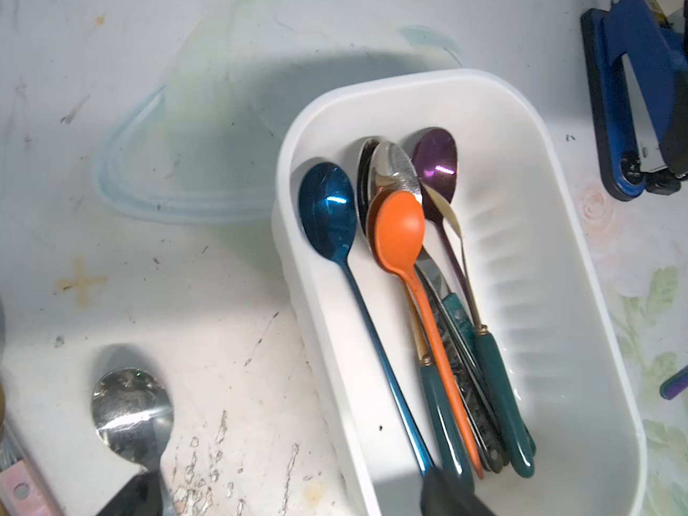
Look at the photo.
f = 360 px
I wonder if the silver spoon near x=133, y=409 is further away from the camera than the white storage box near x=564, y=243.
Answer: no
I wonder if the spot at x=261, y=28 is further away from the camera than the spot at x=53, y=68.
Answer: yes
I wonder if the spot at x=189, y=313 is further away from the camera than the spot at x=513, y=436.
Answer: no
